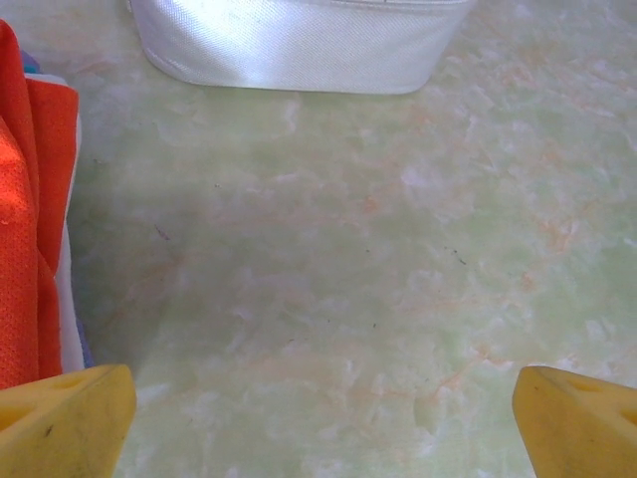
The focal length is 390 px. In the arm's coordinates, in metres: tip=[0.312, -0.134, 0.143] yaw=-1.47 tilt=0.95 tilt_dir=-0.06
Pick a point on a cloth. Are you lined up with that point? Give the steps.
Cloth: pixel (38, 110)
Going straight down, the gripper lands at: (269, 388)
Error right in the picture ≈ -0.109 m
Error up in the picture ≈ 0.098 m
Picture right, in the arm's axes = (cos(yaw), sin(yaw)) = (cos(-1.47), sin(-1.47)) = (0.101, -0.995)
Picture up, in the arm's axes = (-sin(yaw), cos(yaw)) = (0.995, 0.101)
Move = error right * picture right + error up * picture up = -0.109 * (0.101, -0.995) + 0.098 * (0.995, 0.101) = (0.087, 0.118) m
New position = tip + move = (0.312, -0.134) + (0.087, 0.118) = (0.399, -0.016) m
Distance to move = sqrt(0.087^2 + 0.118^2) = 0.147 m
Lined up (within 0.02 m)? 0.147 >= 0.02, so no
